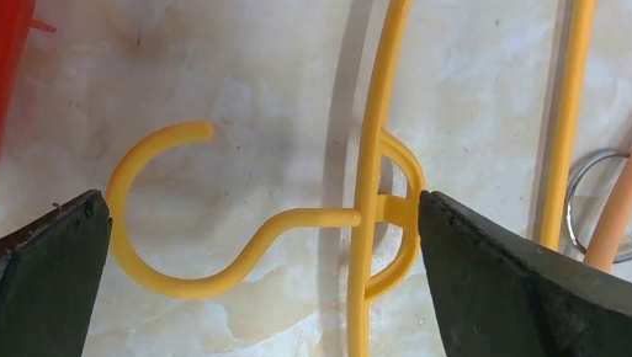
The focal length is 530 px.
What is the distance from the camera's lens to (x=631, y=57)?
0.230m

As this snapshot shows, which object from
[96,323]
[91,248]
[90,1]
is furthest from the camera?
[96,323]

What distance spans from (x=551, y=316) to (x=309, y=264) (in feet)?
0.436

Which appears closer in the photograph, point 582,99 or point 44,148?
point 44,148

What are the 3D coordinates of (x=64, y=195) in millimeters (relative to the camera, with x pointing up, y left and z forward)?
(-6, 91, 185)

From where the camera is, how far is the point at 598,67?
8.94 inches

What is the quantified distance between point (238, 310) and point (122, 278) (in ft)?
0.151

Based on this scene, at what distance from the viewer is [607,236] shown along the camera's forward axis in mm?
236

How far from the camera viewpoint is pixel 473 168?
222 mm

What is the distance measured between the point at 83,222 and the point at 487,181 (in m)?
0.161

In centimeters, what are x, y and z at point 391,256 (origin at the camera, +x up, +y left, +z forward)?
(-3.1, -2.9, 22.1)

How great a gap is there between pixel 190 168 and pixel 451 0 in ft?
0.389

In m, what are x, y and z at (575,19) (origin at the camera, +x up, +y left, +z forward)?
(0.063, -0.101, 0.214)

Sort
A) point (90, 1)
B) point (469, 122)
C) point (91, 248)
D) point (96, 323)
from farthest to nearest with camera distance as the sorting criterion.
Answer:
1. point (469, 122)
2. point (96, 323)
3. point (90, 1)
4. point (91, 248)

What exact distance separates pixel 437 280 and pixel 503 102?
4.24 inches

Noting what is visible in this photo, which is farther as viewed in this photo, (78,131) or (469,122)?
(469,122)

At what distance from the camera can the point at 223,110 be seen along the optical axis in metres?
0.193

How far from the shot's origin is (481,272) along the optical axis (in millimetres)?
112

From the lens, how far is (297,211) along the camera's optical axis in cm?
18.6

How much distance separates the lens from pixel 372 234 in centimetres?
19.8

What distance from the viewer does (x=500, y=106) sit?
22.0cm

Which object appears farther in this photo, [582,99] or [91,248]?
[582,99]

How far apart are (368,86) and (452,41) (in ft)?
0.125
